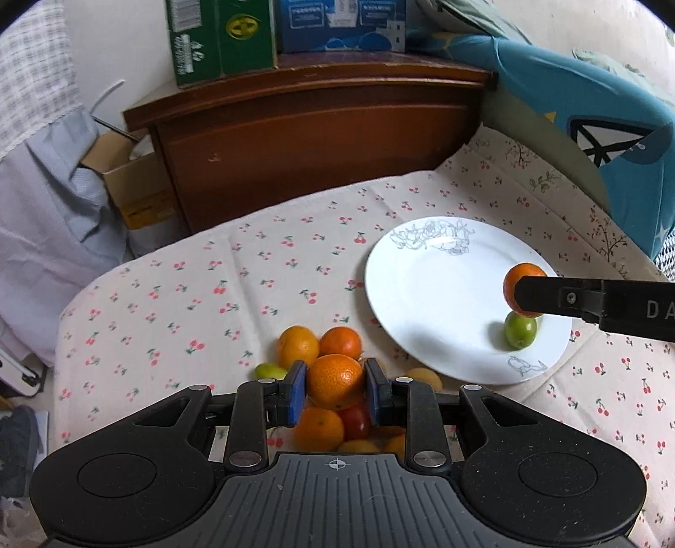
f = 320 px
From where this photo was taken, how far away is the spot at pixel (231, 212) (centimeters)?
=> The spot at pixel (231, 212) appears at a camera distance of 41.2 cm.
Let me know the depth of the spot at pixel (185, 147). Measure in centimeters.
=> The depth of the spot at pixel (185, 147) is 32.5 cm.
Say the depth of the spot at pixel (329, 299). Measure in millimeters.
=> The distance between the lens and the spot at pixel (329, 299) is 283 mm.
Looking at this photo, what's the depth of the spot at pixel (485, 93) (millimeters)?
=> Looking through the camera, the spot at pixel (485, 93) is about 375 mm away.
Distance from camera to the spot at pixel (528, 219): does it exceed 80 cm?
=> no
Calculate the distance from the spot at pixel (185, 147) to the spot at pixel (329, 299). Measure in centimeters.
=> Straight-line distance, the spot at pixel (185, 147) to the spot at pixel (329, 299): 26.1 cm.
